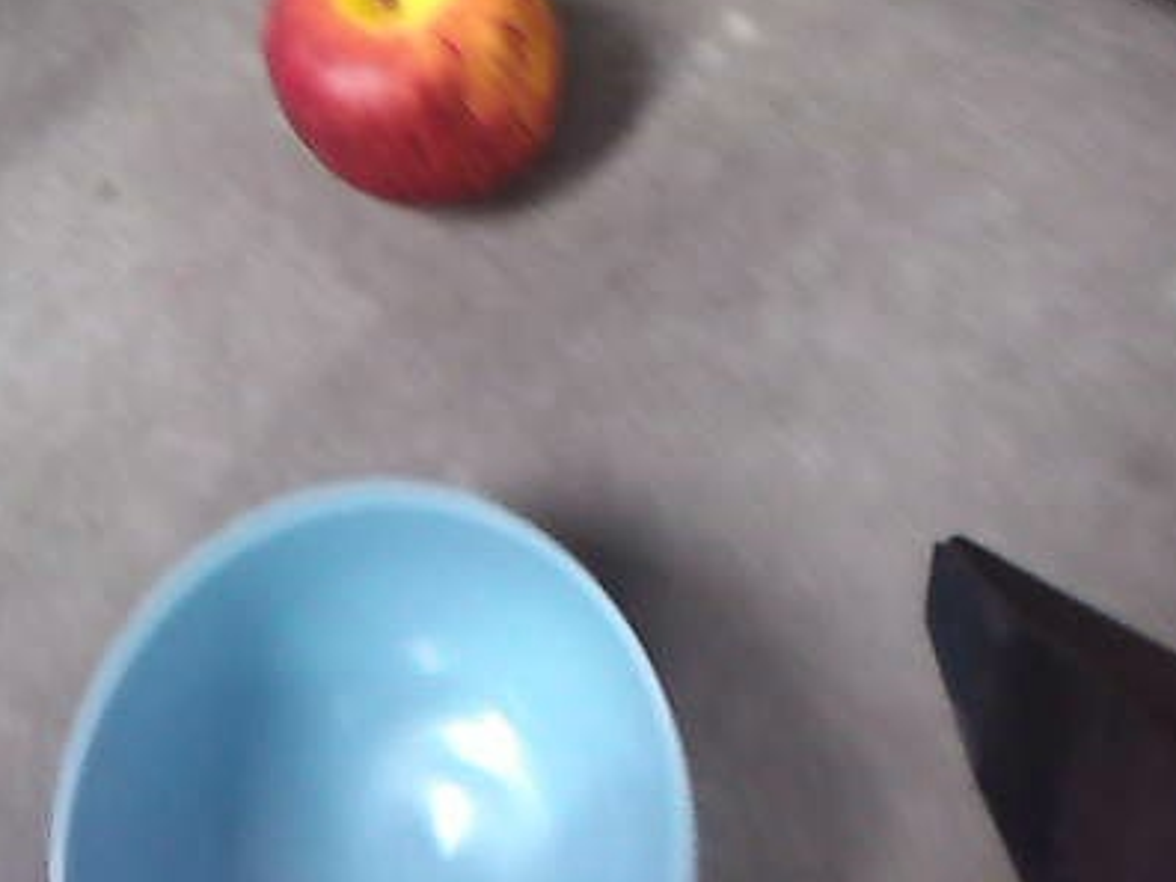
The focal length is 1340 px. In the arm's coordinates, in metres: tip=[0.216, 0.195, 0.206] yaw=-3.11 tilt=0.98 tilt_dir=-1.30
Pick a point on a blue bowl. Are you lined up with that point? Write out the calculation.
Blue bowl: at (375, 749)
Where the gripper would land if lowered straight down: (679, 832)
Error right in the picture: about -0.073 m
Error up in the picture: about 0.027 m
Picture right, in the arm's axes = (cos(yaw), sin(yaw)) = (cos(-3.11), sin(-3.11)) = (-1.000, -0.032)
Picture up, in the arm's axes = (-sin(yaw), cos(yaw)) = (0.032, -1.000)
Move = error right * picture right + error up * picture up = -0.073 * (-1.000, -0.032) + 0.027 * (0.032, -1.000) = (0.074, -0.025) m
Goal = tip + move = (0.216, 0.195) + (0.074, -0.025) = (0.290, 0.170) m
Distance to move = sqrt(0.074^2 + (-0.025)^2) = 0.078 m
Lined up (within 0.02 m)? 0.078 >= 0.02, so no
